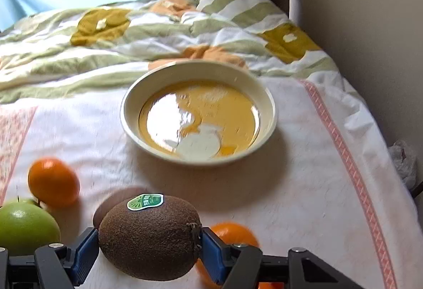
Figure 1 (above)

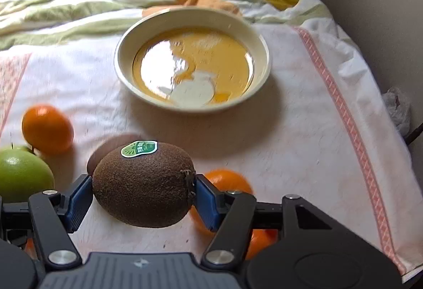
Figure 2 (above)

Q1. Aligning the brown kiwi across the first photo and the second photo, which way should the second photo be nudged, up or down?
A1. down

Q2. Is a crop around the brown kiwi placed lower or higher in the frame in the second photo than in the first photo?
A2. higher

